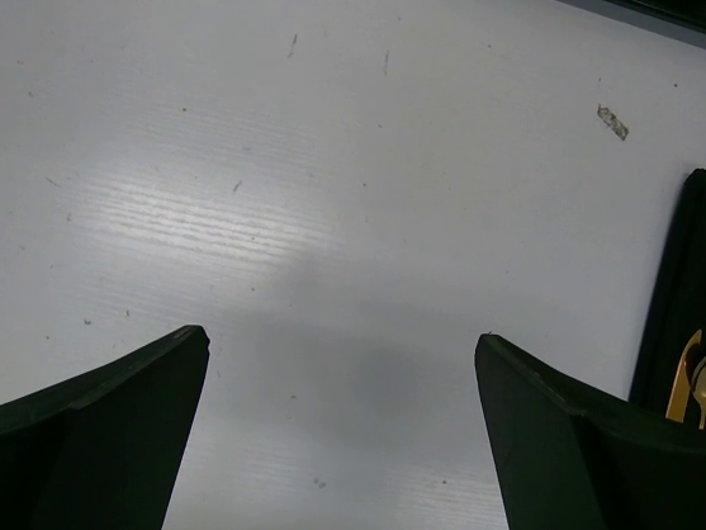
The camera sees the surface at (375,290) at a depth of 13.7 inches.
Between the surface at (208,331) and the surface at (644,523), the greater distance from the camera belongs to the surface at (208,331).
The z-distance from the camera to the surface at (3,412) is 3.2 inches.
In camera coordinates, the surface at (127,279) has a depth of 12.9 inches.
